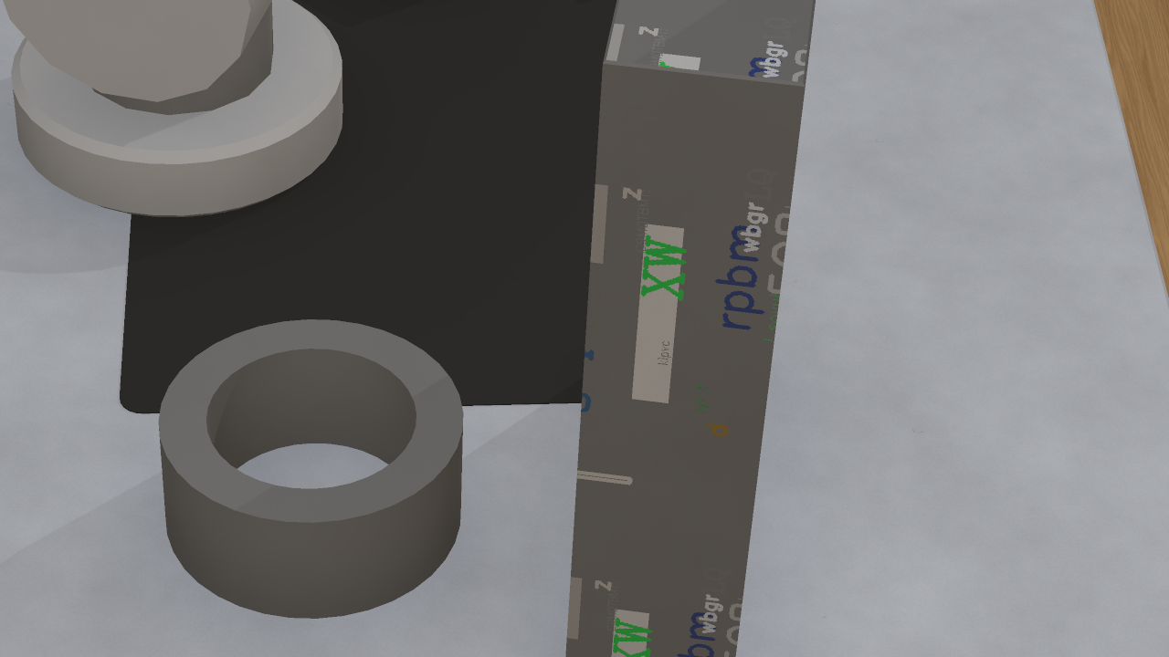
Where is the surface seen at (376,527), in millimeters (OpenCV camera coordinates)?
(-73, 70, 943)

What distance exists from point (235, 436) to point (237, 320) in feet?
0.29

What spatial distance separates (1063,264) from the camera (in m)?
1.14

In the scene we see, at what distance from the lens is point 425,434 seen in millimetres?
970

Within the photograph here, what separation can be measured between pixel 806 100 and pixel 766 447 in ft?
0.78

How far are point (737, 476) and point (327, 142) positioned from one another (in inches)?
15.01

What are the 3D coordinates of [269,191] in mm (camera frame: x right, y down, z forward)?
(-134, -58, 1142)

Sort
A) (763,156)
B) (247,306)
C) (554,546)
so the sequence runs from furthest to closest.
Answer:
(247,306)
(554,546)
(763,156)

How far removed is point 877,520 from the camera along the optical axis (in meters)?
1.02

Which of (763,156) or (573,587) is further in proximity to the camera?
(573,587)

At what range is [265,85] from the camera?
3.783ft

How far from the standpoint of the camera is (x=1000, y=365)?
1089 millimetres

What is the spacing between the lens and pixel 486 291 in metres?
1.11

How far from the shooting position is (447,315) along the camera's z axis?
1.10m

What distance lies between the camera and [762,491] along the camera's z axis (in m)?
1.02

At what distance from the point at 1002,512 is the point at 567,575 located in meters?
0.17

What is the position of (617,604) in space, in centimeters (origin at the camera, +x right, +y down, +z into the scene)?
(1.1, 9.1, 88.4)

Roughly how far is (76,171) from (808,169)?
31.8 centimetres

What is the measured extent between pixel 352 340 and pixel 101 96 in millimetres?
206

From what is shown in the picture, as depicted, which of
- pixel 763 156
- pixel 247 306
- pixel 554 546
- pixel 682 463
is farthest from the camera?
pixel 247 306

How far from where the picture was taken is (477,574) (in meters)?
0.98

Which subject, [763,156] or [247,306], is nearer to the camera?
[763,156]

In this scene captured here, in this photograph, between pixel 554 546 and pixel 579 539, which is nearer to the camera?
pixel 579 539
